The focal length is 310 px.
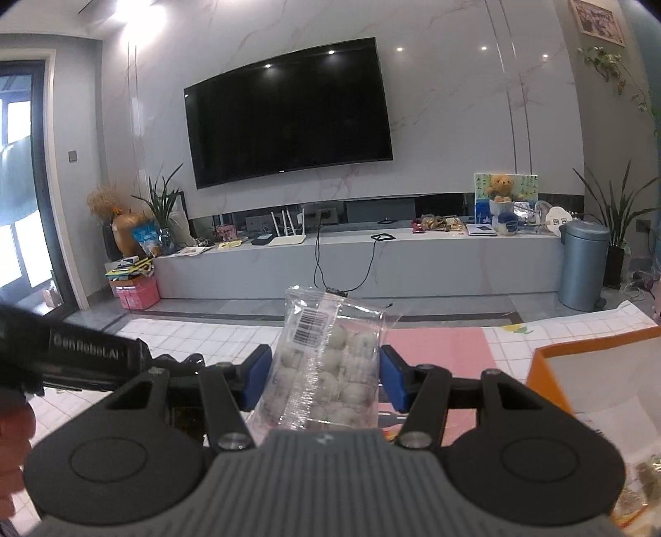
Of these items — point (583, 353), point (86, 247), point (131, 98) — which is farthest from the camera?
point (86, 247)

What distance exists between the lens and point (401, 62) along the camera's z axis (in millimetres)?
1320

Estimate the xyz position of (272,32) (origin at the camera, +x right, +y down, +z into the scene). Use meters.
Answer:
(-0.324, -1.466, 1.391)

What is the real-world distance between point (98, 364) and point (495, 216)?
1.652 metres

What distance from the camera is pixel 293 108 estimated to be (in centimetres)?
146.3

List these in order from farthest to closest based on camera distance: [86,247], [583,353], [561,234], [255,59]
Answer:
[86,247], [255,59], [561,234], [583,353]

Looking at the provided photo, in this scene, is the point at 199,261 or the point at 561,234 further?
the point at 199,261

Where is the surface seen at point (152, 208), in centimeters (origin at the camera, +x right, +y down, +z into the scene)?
(-120.0, -48.4, 186.3)

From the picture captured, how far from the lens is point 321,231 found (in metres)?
1.735

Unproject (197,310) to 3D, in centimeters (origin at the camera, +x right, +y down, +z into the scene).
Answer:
(-76.3, 18.4, 172.2)

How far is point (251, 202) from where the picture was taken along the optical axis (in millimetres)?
1837

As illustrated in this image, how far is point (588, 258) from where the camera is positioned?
102.3 centimetres

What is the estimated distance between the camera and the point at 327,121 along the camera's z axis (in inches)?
57.07

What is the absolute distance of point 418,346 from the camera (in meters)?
0.457

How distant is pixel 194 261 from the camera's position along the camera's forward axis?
176.7cm

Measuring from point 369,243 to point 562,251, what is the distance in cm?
100.2

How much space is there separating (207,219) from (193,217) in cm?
12.4

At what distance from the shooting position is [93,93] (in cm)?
180.3

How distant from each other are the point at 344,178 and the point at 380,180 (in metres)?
0.197

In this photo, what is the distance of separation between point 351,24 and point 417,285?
1.486 metres

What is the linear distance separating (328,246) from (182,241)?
111.0 cm

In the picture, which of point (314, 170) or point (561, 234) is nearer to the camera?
point (561, 234)
